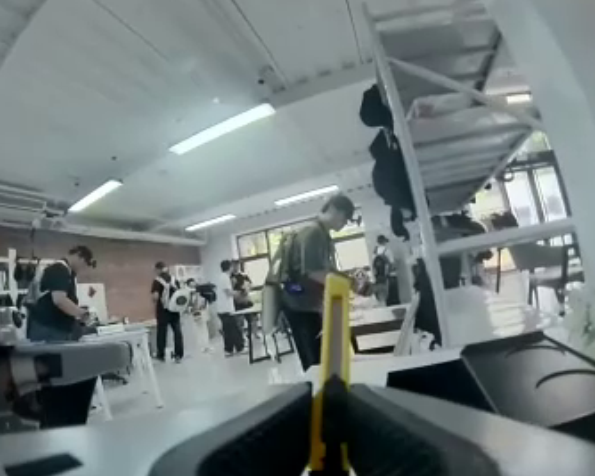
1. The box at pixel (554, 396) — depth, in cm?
16.5 centimeters
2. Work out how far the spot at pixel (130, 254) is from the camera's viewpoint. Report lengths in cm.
494.3 centimeters
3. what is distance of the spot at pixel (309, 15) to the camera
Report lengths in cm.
180.4 centimeters
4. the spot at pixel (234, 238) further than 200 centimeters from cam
yes
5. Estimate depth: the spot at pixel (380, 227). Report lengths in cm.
438.0 centimeters
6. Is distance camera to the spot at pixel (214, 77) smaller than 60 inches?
no
